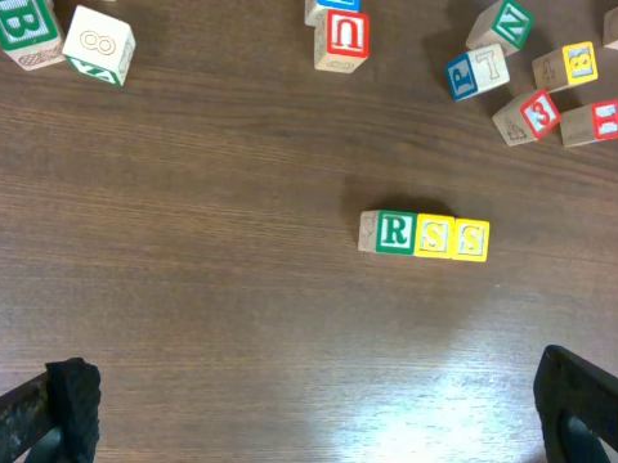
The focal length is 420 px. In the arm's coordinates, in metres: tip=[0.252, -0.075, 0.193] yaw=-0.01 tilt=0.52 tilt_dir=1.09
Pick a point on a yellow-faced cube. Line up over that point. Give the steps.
Yellow-faced cube: pixel (437, 225)
Going straight down, the gripper lands at: (228, 279)
Offset right in the picture ≈ 0.144 m
Offset up in the picture ≈ 0.039 m
Picture right, in the arm's axes = (cos(yaw), sin(yaw)) = (cos(-0.01), sin(-0.01)) = (1.000, -0.010)
Picture up, in the arm's axes = (-sin(yaw), cos(yaw)) = (0.010, 1.000)
Move = offset right × picture right + offset up × picture up = 0.144 × (1.000, -0.010) + 0.039 × (0.010, 1.000) = (0.144, 0.038) m
New position = tip + move = (0.252, -0.075) + (0.144, 0.038) = (0.396, -0.037) m
Length of the move = √(0.144² + 0.038²) = 0.149 m
Lined up before the move (within 0.02 m)? 0.149 ≥ 0.02, so no
